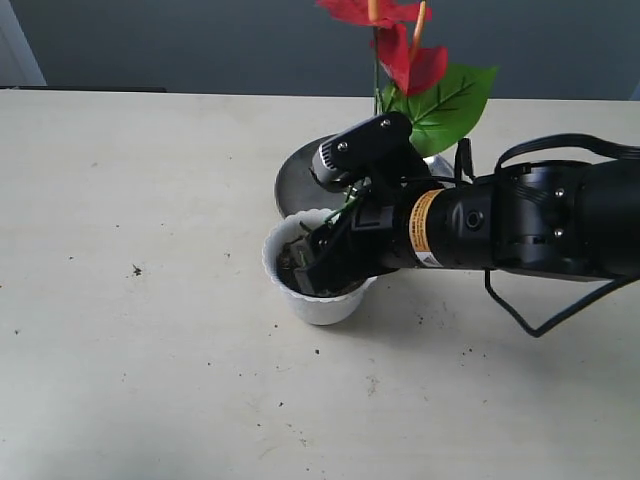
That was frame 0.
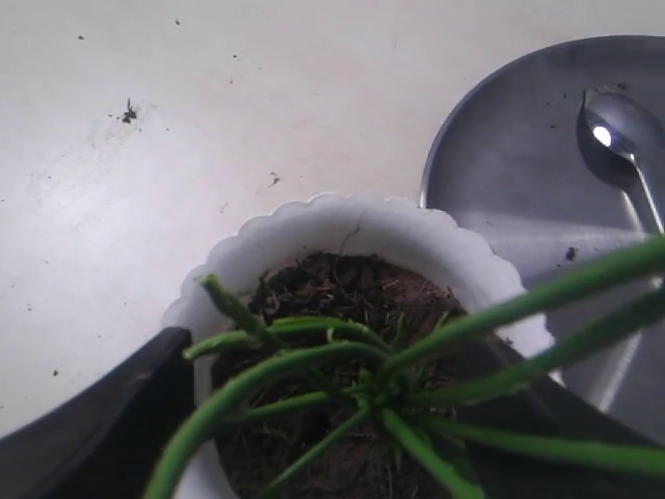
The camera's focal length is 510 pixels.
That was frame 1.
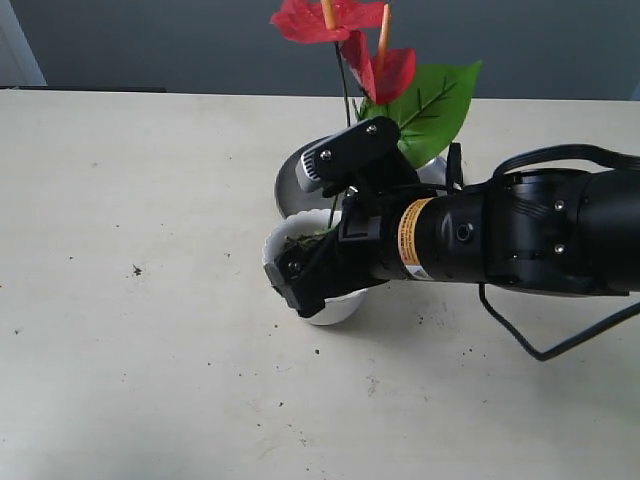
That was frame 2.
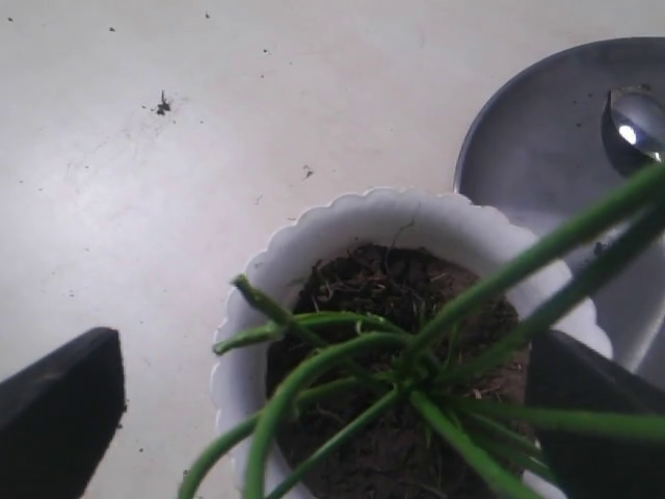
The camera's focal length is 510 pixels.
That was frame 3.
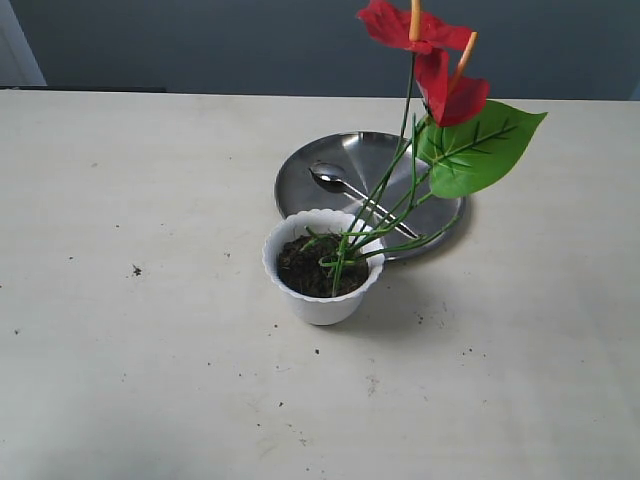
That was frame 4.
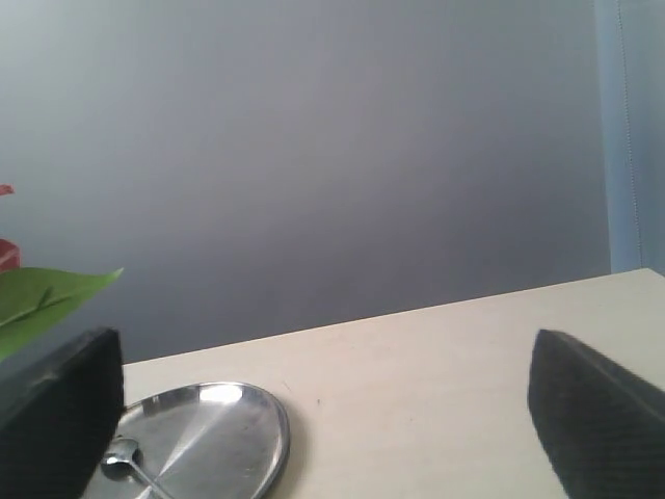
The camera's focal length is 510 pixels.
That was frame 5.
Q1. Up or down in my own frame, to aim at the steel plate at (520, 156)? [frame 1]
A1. up

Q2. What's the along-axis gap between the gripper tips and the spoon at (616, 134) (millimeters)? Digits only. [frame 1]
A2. 177

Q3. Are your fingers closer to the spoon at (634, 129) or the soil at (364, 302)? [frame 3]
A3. soil

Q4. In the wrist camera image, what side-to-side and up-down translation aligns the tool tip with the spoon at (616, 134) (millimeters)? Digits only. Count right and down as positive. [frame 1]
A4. +156, -23

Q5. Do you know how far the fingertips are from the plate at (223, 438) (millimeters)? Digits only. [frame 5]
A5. 447

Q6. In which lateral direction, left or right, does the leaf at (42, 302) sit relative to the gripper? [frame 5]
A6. left

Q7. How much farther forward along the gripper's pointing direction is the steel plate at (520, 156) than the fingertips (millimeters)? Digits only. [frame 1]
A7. 176

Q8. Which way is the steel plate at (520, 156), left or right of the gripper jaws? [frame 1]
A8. right

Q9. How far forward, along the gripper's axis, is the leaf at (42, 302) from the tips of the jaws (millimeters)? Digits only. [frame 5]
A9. 122

